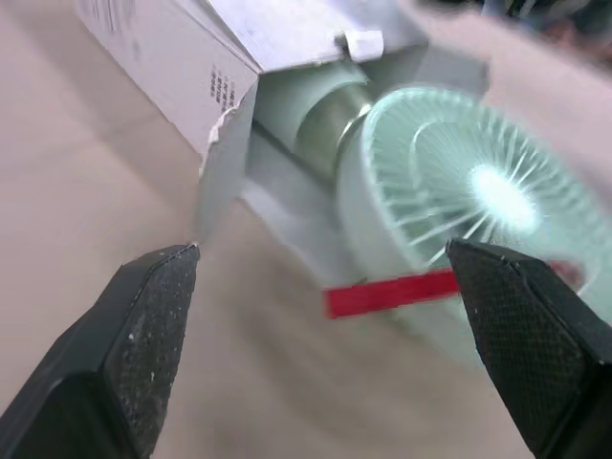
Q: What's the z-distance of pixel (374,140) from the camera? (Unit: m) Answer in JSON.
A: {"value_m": 0.17}
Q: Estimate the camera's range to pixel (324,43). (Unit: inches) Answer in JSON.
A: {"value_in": 8}
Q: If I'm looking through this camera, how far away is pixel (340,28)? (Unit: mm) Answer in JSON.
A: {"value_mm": 226}
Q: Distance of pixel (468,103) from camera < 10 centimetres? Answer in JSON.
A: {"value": false}
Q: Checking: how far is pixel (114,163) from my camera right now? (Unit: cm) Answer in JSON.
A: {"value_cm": 23}
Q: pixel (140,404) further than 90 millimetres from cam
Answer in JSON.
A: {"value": false}
